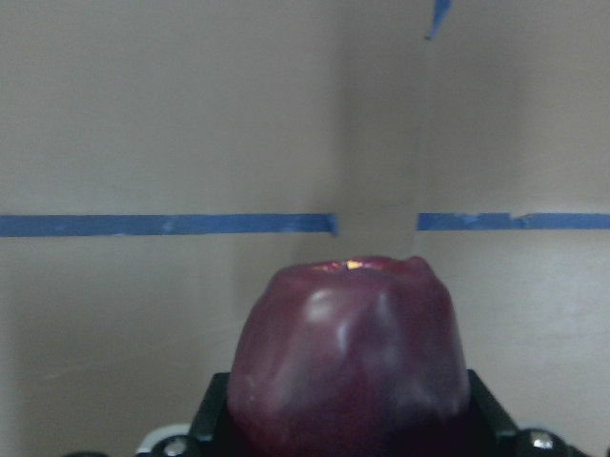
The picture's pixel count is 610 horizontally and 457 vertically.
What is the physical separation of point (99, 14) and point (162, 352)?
0.533 ft

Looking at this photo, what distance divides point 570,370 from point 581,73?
0.18 meters

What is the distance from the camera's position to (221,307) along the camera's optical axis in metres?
0.23

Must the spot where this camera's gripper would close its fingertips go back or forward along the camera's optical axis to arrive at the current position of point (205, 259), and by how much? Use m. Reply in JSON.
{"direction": "forward", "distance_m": 0.061}

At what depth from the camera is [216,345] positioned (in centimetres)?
22.7

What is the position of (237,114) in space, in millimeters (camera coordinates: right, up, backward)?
(-34, 57, -218)

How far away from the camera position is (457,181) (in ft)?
0.81

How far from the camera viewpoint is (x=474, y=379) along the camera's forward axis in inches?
5.59

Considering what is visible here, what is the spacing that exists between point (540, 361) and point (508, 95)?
16.2cm

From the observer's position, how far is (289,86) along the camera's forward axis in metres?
0.22

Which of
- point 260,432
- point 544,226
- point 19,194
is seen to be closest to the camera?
point 260,432

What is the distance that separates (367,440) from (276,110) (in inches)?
6.09

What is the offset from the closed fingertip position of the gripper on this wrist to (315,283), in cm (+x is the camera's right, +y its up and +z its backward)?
(-0.9, 3.8, -0.4)

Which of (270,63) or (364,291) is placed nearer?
(364,291)

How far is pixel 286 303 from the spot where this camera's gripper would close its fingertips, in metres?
0.04

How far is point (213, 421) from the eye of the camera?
0.12 m

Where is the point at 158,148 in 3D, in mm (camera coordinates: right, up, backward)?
(-71, 39, -212)

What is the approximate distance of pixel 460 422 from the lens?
5.49 inches

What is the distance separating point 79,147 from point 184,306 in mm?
90

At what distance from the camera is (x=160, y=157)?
212 millimetres

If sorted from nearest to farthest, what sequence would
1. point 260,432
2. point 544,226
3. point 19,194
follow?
point 260,432 → point 19,194 → point 544,226

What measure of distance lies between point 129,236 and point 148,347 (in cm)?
5.6

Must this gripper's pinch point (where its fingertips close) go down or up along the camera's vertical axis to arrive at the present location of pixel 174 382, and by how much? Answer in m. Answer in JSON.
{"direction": "down", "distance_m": 0.020}

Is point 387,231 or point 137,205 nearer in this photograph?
point 137,205

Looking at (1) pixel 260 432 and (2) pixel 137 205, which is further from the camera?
(2) pixel 137 205

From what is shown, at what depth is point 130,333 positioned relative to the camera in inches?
8.54

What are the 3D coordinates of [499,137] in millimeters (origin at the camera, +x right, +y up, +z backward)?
(109, 53, -251)
